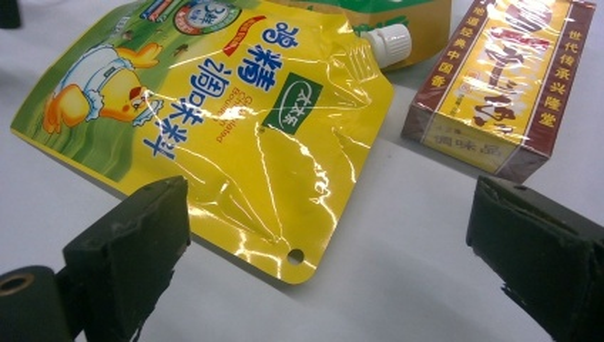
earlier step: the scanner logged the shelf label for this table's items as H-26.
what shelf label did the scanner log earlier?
the scanner logged shelf label H-26.

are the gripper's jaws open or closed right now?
the gripper's jaws are open.

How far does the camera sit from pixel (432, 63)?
19 centimetres.

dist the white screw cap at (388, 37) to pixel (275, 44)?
6 centimetres.

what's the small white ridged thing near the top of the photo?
a screw cap on a pouch

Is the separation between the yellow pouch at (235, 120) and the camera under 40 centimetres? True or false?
True.

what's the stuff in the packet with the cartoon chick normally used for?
seasoning food

